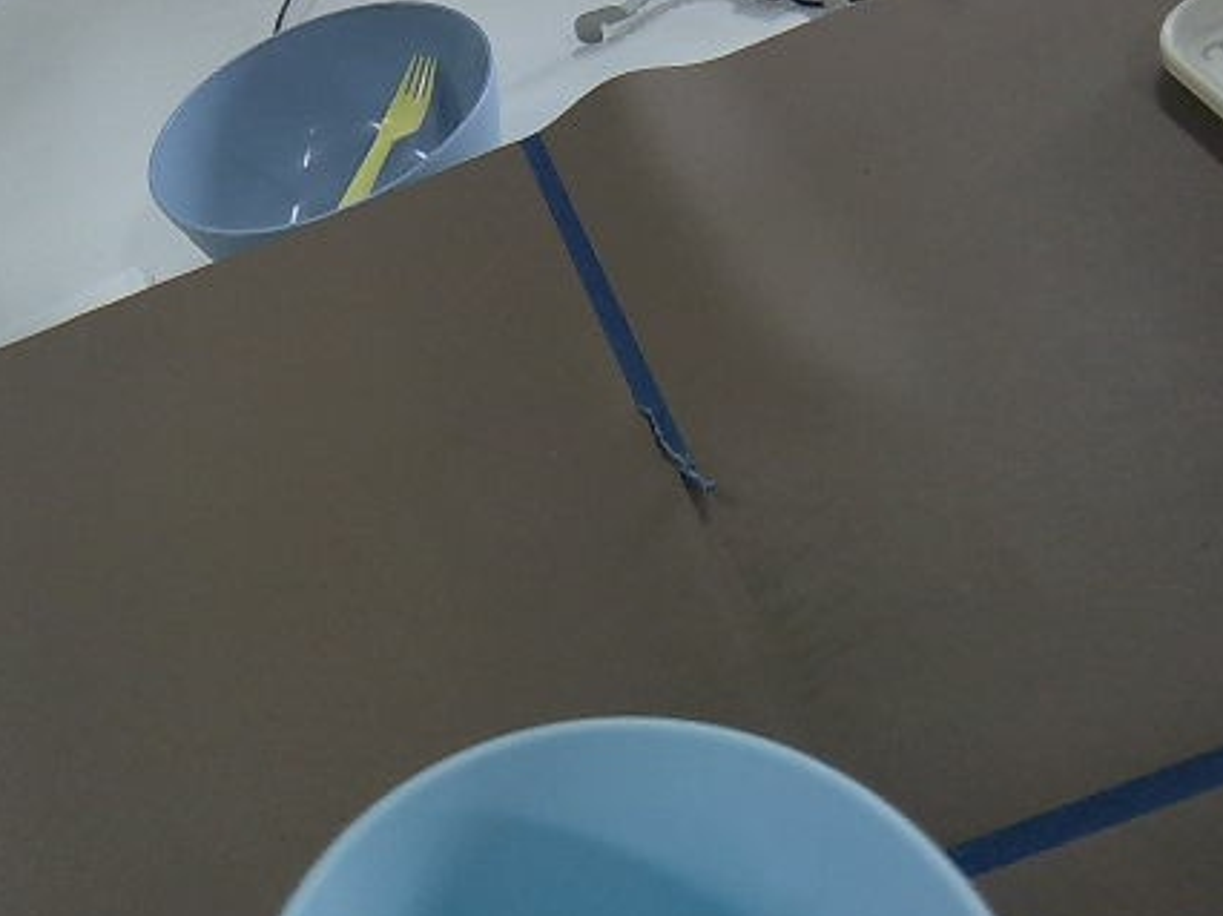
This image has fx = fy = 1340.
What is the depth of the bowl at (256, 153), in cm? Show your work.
Real span ≈ 19.5 cm
Edges: (150, 188), (489, 48)
Span in pixels = √((489 − 150)² + (188 − 48)²) = 367 px
Depth = focal length × real span / span in pixels = 1340 × 19.5 / 367 = 71.2 cm
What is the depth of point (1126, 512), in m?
0.412
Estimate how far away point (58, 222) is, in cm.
89.0
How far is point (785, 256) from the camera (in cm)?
52.6
